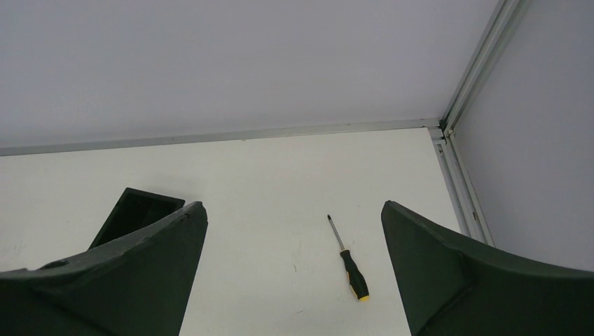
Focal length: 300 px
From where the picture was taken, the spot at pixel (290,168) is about 0.623 m away.
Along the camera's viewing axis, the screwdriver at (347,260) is 0.501 m out.
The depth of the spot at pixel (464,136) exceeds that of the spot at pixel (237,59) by 0.106 m.
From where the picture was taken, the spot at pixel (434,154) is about 0.613 m away.
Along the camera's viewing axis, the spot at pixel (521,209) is 0.477 m out.
